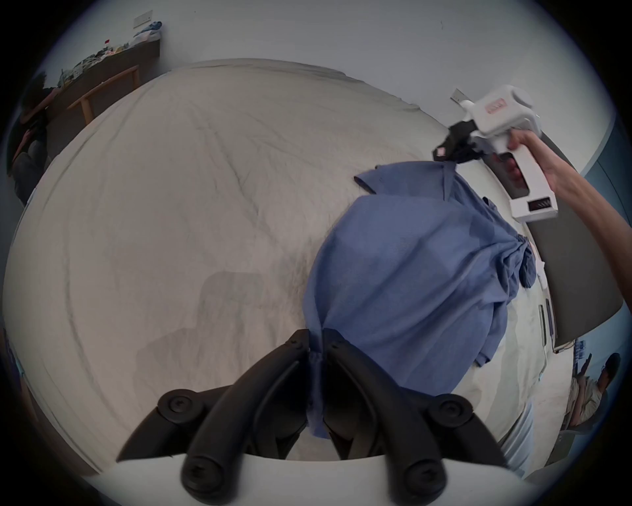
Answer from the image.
camera range to the point at (x=331, y=290): 146mm
sensor-to-point at (x=256, y=195) distance: 164mm
distance camera to the point at (x=351, y=277): 151mm
